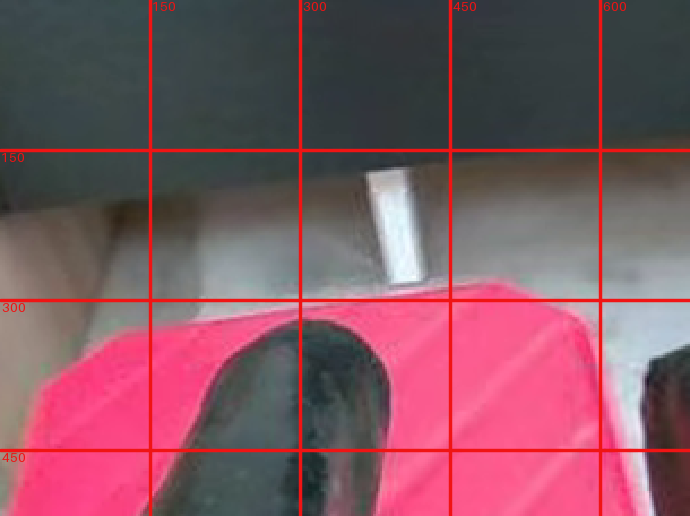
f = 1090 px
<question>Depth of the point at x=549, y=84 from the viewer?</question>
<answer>Close to 94.8 cm.</answer>
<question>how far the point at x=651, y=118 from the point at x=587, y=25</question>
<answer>Somewhere around 11.1 cm.</answer>
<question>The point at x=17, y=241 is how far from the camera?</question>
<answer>It's about 110.2 cm away.</answer>
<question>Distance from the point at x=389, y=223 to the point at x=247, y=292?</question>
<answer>Roughly 20.1 cm in a straight line.</answer>
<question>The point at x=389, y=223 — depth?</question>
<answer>Roughly 116.1 cm.</answer>
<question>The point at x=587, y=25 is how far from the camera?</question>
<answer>Looks like 91.2 cm.</answer>
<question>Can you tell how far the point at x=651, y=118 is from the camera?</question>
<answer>Maybe 96.3 cm.</answer>
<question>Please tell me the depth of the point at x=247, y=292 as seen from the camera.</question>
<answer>Maybe 126.1 cm.</answer>
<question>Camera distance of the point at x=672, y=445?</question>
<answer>Maybe 9.0 cm.</answer>
